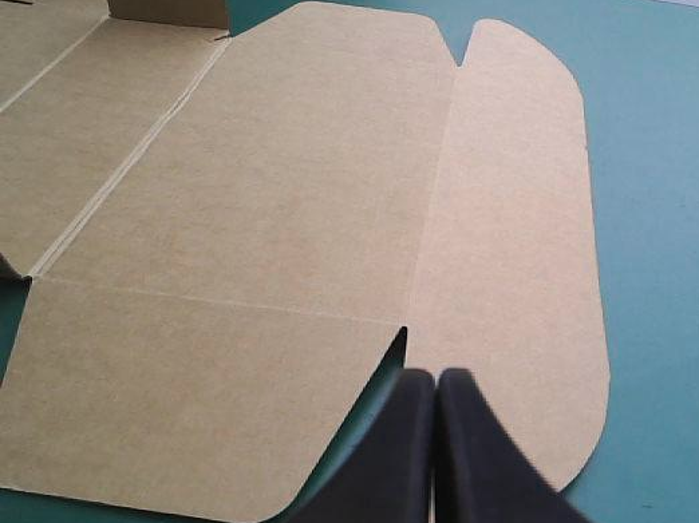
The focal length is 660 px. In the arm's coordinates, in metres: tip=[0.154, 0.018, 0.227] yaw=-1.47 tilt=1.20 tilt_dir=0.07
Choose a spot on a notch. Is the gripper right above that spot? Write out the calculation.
Notch: pixel (399, 340)
Going straight down, the gripper lands: below the image
Gap right in the image ~ -0.002 m
Gap up in the image ~ 0.141 m
Image right, in the arm's axes = (cos(yaw), sin(yaw)) = (cos(-1.47), sin(-1.47)) = (0.101, -0.995)
Image up, in the arm's axes = (-sin(yaw), cos(yaw)) = (0.995, 0.101)
Move = gap right * image right + gap up * image up = -0.002 * (0.101, -0.995) + 0.141 * (0.995, 0.101) = (0.140, 0.016) m
New position = tip + move = (0.154, 0.018) + (0.140, 0.016) = (0.294, 0.034) m
Distance to move = sqrt(0.140**2 + 0.016**2) = 0.141 m
Lined up (within 0.02 m)? 0.141 >= 0.02, so no
